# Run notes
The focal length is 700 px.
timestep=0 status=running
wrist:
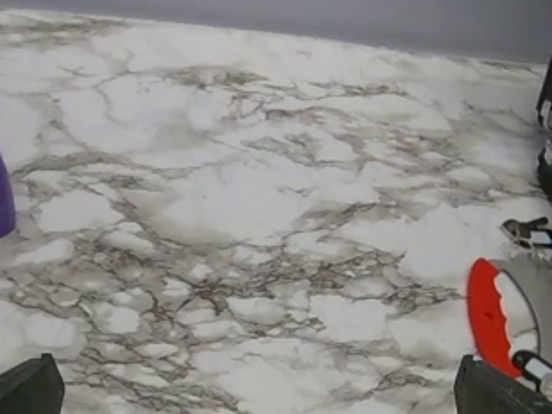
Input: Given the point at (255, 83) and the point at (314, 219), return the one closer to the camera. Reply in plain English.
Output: The point at (314, 219) is nearer.
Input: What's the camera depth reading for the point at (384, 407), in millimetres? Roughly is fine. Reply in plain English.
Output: 444 millimetres or so.
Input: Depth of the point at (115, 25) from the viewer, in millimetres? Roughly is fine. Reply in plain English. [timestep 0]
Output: 674 millimetres.
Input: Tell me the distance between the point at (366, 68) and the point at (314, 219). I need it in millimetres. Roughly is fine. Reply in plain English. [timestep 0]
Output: I get 232 millimetres.
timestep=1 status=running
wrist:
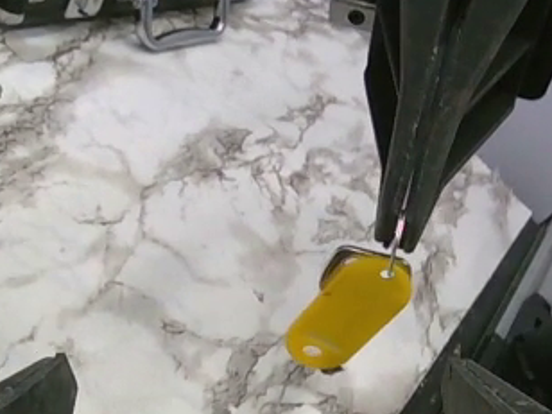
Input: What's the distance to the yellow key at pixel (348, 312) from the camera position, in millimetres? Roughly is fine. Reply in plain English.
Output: Depth: 200 millimetres.
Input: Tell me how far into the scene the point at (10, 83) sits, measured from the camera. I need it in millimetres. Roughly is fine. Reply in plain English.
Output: That's 406 millimetres.
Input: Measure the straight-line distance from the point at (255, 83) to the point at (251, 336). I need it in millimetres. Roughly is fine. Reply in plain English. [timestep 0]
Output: roughly 281 millimetres
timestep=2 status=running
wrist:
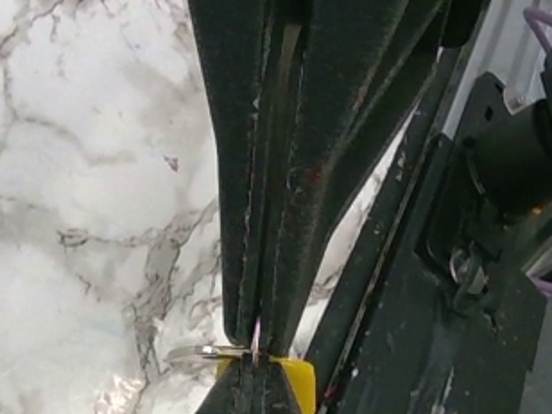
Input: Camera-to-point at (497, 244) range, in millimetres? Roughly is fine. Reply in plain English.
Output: 461 millimetres, roughly.
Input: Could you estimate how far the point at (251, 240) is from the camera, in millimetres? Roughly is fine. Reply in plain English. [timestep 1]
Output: The point at (251, 240) sits about 438 millimetres away.
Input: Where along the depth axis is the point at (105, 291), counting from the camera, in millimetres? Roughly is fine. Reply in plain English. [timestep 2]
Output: Approximately 299 millimetres.
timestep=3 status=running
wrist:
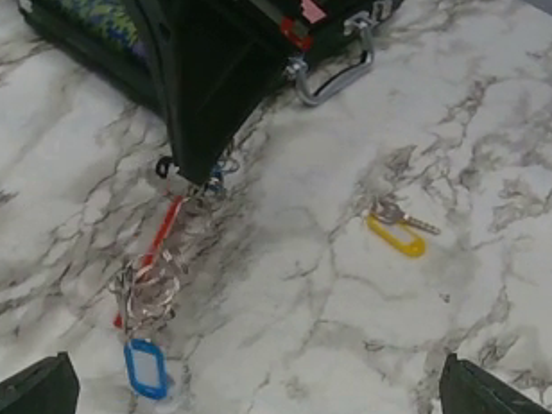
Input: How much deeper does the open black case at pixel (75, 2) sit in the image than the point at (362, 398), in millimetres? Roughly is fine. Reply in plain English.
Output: 168 millimetres, approximately.
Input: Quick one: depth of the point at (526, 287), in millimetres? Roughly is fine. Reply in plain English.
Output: About 489 millimetres from the camera.
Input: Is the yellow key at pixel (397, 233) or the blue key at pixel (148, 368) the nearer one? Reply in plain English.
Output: The blue key is closer.
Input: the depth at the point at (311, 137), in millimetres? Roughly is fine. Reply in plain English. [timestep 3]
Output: Roughly 568 millimetres.
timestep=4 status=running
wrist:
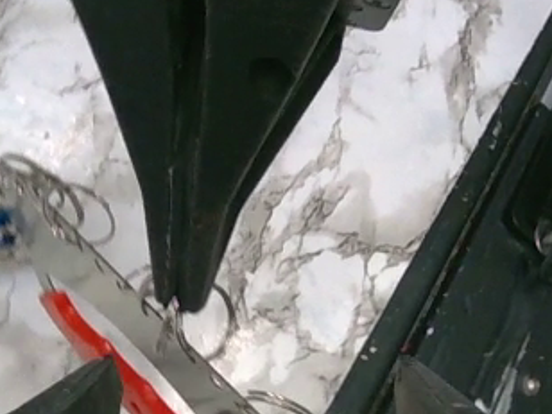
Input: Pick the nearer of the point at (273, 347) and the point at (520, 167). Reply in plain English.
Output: the point at (273, 347)
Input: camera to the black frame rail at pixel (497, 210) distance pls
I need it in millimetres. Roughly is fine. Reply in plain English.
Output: The black frame rail at pixel (497, 210) sits about 449 millimetres away.
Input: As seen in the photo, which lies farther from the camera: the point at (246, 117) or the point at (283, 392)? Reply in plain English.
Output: The point at (283, 392) is further.
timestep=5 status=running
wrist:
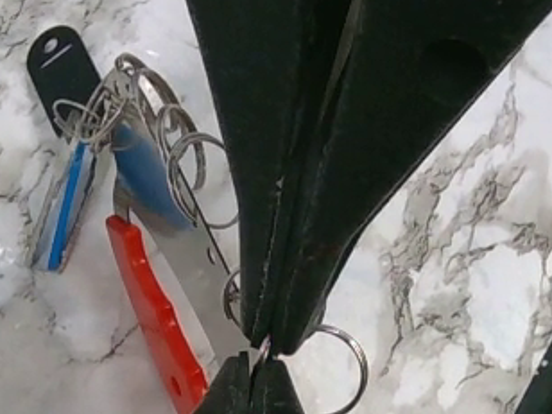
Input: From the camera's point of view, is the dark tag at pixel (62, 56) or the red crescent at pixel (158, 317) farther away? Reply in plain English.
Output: The dark tag, it's more distant.
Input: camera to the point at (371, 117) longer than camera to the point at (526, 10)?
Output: yes
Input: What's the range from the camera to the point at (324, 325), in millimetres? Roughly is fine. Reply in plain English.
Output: Close to 265 millimetres.
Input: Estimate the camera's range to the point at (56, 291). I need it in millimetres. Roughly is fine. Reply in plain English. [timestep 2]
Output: Maybe 286 millimetres.
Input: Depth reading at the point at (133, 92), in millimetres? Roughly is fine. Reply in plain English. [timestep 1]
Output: It's about 468 millimetres away.
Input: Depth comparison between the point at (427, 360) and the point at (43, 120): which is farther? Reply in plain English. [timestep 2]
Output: The farther one is the point at (427, 360).
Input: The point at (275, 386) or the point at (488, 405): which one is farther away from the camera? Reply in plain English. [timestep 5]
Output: My answer is the point at (488, 405).
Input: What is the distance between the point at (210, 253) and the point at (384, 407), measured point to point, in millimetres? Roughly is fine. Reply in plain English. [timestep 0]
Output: Best guess: 163 millimetres.
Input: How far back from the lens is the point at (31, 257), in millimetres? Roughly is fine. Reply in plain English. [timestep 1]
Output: 335 millimetres from the camera.
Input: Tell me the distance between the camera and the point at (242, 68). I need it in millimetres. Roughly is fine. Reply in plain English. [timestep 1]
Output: That's 573 millimetres.
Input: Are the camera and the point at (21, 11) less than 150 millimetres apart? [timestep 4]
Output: no
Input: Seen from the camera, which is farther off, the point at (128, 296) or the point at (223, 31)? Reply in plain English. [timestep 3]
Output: The point at (128, 296), I'd say.
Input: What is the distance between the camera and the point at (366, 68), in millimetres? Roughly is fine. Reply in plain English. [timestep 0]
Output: The depth is 722 millimetres.
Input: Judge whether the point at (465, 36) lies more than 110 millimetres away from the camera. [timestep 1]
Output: yes
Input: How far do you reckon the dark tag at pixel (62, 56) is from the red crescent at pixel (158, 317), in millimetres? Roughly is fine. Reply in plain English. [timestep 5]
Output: They're about 102 millimetres apart.
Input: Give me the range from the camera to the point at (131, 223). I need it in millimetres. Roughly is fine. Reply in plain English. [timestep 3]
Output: The depth is 480 millimetres.
